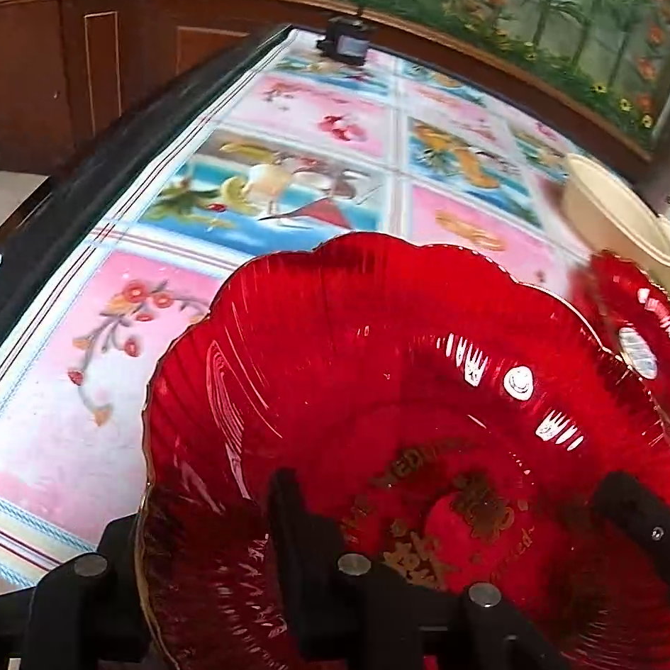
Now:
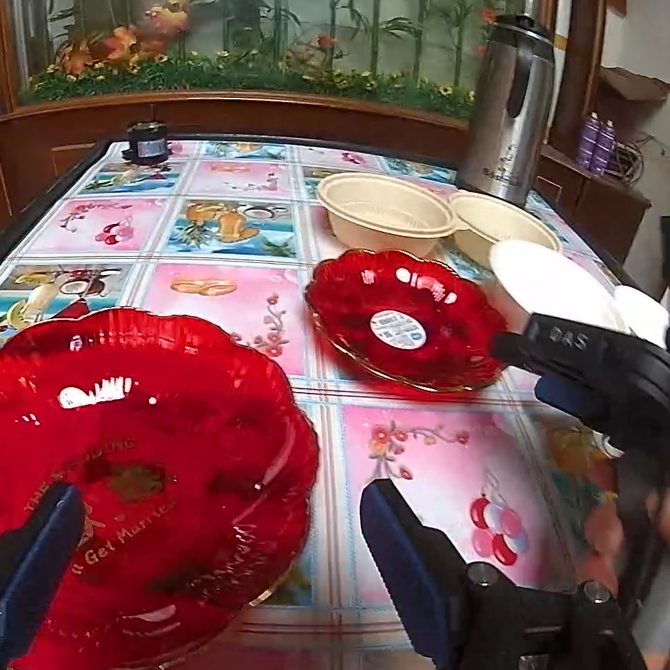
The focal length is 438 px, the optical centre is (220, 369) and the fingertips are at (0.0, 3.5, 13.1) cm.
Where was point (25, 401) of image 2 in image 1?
[335, 338]
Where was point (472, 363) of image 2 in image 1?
out of view
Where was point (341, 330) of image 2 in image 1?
[613, 341]
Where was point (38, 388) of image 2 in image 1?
[356, 328]
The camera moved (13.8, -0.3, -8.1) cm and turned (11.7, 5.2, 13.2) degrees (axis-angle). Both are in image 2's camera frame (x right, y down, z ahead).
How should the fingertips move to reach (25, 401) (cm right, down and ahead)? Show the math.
In image 1: (335, 338)
Lens distortion: large, but it mostly cancels out here
With the camera's turn undone = (335, 338) rotated by (-11.7, -5.2, -13.2) degrees = (294, 406)
Shift in x = 294 - 25 = 269 px
Pixels from centre = 294 - 220 = 74 px
Depth = (focal length · move right - pixels from centre · move ahead) / shift = (438 · 13.8 - 74 · (-8.1)) / 269 = (6044.4 - (-599.4)) / 269 = 6643.8 / 269 = 24.7 cm
Right of the camera ≈ -11.8 cm
Down from the camera ≈ 2.0 cm
Offset = (right, down, depth) - fingertips = (-11.8, 2.0, 24.7) - (0.0, 3.5, 13.1) = (-11.8, -1.5, 11.6) cm
Between the fingers? no
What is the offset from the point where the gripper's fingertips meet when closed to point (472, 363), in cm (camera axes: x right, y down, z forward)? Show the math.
In image 1: out of view, so can't triangulate
Depth ≈ 28.4 cm
Right of the camera ≈ 18.6 cm
Down from the camera ≈ -0.4 cm
Offset = (right, down, depth) - fingertips = (18.6, -0.4, 28.4) - (0.0, 3.5, 13.1) = (18.6, -3.9, 15.3) cm
Between the fingers? no
